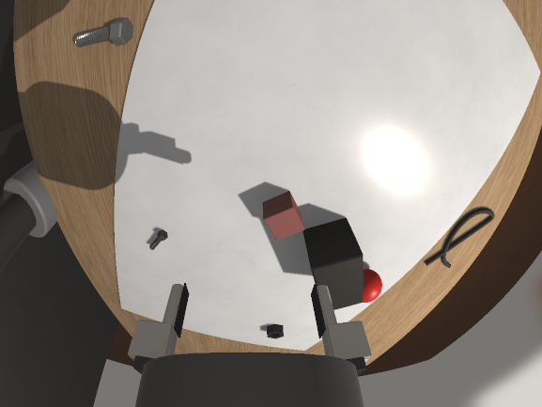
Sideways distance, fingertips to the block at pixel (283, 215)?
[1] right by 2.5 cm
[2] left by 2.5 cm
[1]
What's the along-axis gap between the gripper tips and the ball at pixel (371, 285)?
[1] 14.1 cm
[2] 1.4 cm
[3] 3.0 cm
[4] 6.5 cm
[4]
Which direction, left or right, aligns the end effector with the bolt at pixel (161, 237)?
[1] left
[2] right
[1]
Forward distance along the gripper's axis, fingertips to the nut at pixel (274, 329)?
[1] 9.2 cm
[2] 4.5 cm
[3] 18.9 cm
[1]
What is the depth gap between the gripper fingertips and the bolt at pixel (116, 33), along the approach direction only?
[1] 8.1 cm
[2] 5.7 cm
[1]
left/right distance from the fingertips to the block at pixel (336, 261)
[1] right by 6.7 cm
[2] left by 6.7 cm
[1]
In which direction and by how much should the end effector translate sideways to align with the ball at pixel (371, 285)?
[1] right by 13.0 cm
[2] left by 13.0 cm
[1]
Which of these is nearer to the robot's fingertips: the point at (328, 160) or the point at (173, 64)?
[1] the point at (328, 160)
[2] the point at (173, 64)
[1]
